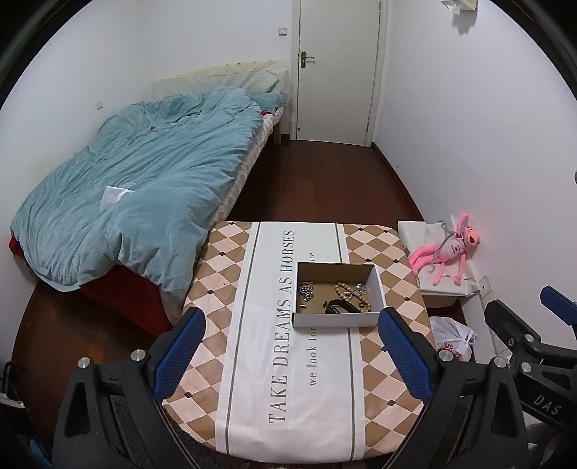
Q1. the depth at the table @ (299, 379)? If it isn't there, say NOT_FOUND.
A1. about 35.9 centimetres

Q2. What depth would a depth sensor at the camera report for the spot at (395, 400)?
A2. about 31.2 centimetres

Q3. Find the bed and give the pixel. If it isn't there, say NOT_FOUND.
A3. (137, 194)

